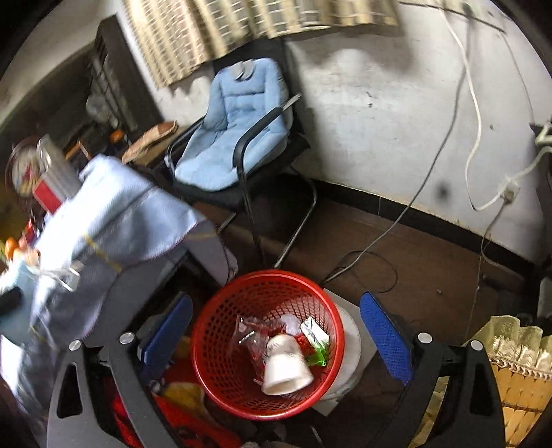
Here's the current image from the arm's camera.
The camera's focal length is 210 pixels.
The 3D distance between pixel (226,93) and pixel (293,370) comes to 103 centimeters.
The distance between the camera and pixel (361,394) comes out to 55 centimeters.
From the lens, pixel (347,406) is about 54 centimeters away.
Depth comparison of pixel (102,268) and pixel (293,370): the farther is pixel (293,370).
Depth-wise, of pixel (226,93) and pixel (114,305), the nearer is pixel (114,305).
